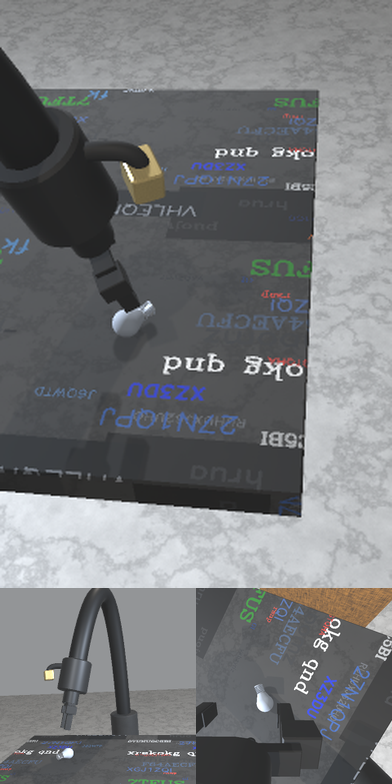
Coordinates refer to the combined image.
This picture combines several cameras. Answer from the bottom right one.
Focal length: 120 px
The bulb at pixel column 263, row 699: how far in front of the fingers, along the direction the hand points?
approx. 49 mm
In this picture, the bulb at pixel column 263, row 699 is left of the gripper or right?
right
